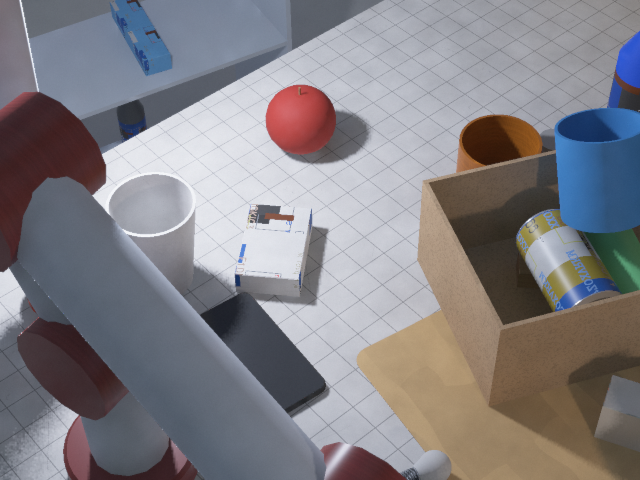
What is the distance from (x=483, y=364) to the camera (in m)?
1.12

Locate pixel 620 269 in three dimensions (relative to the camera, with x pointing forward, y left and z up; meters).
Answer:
(1.172, -0.301, -0.030)

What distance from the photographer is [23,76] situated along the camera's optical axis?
1.01 metres

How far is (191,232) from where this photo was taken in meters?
1.18

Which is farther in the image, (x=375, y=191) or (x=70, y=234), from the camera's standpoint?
(x=375, y=191)

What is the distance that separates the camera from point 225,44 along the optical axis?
2.12m

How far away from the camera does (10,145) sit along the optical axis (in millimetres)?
836

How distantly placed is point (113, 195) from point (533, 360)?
1.466 ft

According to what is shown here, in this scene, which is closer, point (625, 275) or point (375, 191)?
point (625, 275)

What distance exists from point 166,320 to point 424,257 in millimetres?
479

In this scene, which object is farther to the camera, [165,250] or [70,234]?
[165,250]

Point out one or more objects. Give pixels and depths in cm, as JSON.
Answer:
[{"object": "can", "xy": [563, 262], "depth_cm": 114.3}, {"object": "phone", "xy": [265, 351], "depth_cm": 117.5}]

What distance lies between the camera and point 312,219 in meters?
1.31

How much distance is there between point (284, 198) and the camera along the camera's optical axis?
52.43 inches

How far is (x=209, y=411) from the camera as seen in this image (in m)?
0.79

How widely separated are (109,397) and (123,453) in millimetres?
128

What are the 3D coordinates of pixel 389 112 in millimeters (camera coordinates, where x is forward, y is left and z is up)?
(1428, -85, 156)

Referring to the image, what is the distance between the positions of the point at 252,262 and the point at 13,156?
430 mm
